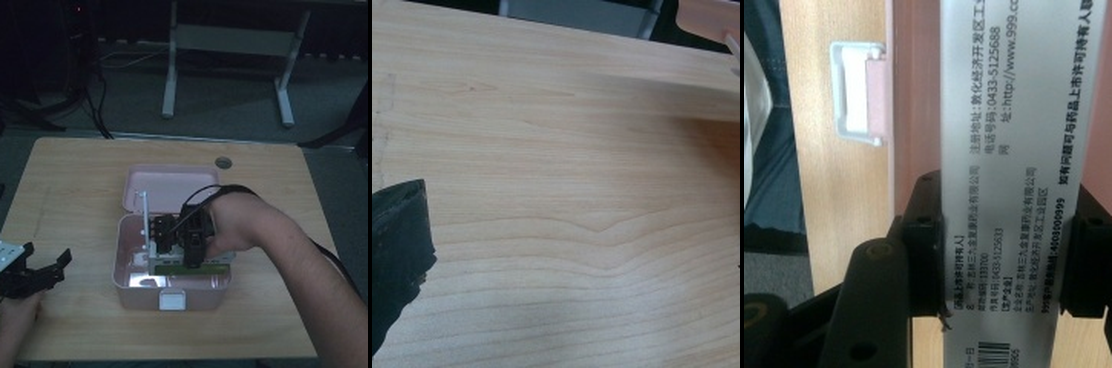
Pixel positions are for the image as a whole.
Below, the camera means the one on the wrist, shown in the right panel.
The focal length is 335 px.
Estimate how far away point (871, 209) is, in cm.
29.3
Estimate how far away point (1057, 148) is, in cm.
6.8
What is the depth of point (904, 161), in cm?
17.4
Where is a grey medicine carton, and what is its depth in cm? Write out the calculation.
Location: (1013, 99)
Edge pixels: (940, 183), (1078, 183)
Apparent span = 1078 - 940 = 138 px
Physical span: about 2.9 cm
Distance = focal length * physical span / apparent span = 335 * 2.9 / 138 = 7.0 cm
